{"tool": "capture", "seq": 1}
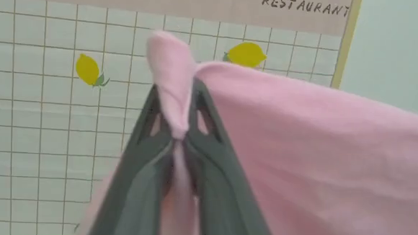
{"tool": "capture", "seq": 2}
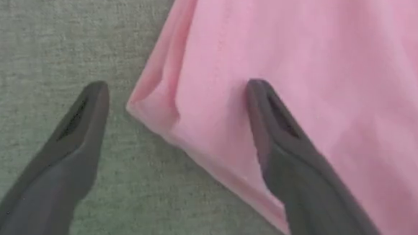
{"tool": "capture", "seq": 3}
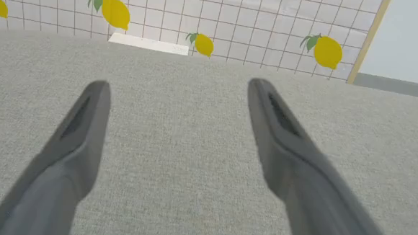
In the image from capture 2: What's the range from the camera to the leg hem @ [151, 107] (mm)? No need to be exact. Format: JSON {"value_mm": 112}
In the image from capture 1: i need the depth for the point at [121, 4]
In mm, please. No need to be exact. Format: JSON {"value_mm": 545}
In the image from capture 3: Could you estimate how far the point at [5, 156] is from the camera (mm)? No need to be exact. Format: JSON {"value_mm": 252}
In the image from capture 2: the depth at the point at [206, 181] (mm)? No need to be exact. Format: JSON {"value_mm": 116}
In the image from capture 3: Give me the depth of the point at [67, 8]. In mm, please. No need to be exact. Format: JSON {"value_mm": 882}
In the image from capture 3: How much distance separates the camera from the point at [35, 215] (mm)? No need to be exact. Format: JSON {"value_mm": 68}
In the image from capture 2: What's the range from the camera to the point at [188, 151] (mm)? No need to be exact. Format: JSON {"value_mm": 114}
